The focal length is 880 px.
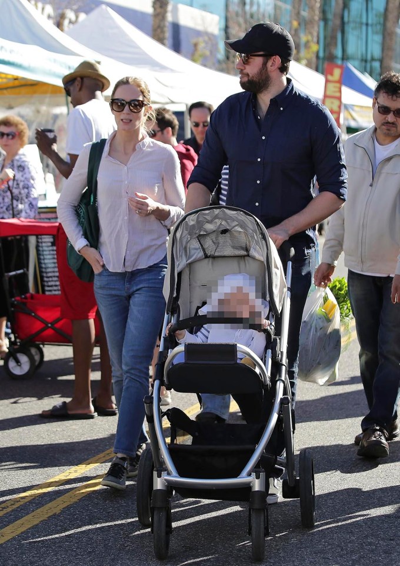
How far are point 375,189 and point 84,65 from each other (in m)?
2.90

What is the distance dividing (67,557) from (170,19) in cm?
3836

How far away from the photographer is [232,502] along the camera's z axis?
462 centimetres

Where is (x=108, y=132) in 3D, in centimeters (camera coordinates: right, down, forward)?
(-70, -115, 675)

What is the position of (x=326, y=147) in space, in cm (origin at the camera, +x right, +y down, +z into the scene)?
(65, -70, 455)

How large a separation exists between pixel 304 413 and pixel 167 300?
98.6 inches

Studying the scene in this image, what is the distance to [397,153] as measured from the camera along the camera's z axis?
213 inches

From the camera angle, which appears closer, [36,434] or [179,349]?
[179,349]

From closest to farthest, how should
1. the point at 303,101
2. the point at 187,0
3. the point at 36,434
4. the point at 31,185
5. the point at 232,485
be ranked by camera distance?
the point at 232,485
the point at 303,101
the point at 36,434
the point at 31,185
the point at 187,0

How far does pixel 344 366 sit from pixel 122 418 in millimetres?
3624

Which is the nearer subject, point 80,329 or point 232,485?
point 232,485

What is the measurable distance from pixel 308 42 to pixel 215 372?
30.5 m

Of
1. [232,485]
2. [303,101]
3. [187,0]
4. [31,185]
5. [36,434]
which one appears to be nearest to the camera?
[232,485]

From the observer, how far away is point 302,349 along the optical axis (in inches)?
212

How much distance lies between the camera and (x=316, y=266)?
503 centimetres

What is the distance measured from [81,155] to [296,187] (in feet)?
4.36

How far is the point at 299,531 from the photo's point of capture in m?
4.18

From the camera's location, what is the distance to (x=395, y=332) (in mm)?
5414

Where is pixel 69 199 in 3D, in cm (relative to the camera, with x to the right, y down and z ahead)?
(-78, -50, 522)

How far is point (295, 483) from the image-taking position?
414cm

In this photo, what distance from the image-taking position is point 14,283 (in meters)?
7.79

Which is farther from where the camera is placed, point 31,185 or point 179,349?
point 31,185

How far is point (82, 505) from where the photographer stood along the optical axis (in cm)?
461
